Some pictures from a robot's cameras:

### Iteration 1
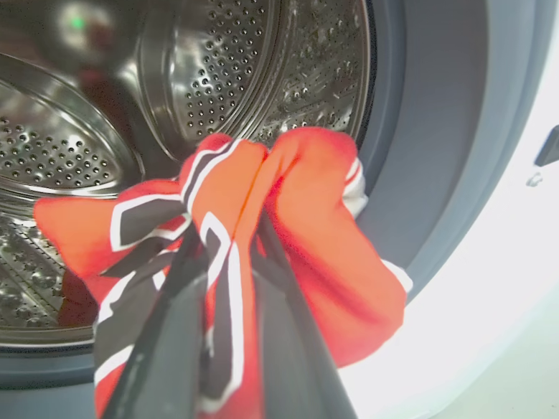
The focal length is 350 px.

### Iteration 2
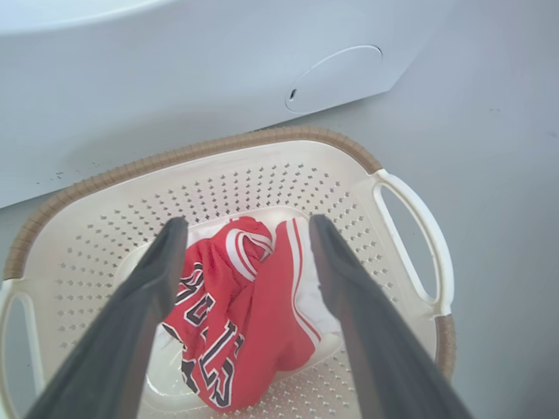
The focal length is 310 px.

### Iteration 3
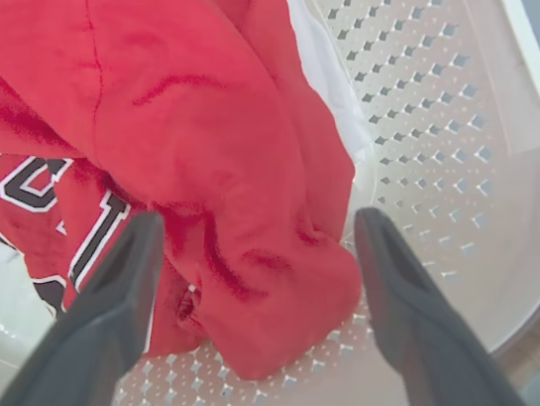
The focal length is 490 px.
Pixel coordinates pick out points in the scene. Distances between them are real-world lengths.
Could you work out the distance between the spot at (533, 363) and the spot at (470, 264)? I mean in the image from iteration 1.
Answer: 52.6 cm
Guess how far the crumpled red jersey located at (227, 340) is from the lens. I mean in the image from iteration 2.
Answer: 28.3 cm
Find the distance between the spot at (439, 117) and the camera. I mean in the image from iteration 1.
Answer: 18.9 cm
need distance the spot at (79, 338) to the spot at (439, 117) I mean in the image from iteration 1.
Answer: 27.0 cm
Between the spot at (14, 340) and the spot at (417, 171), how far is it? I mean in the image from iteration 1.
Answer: 27.3 cm
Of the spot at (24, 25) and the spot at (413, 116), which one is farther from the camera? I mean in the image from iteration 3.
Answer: the spot at (413, 116)
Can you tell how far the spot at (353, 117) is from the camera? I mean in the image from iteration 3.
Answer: 26.6 cm
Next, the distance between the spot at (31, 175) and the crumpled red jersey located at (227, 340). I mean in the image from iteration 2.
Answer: 26.0 cm
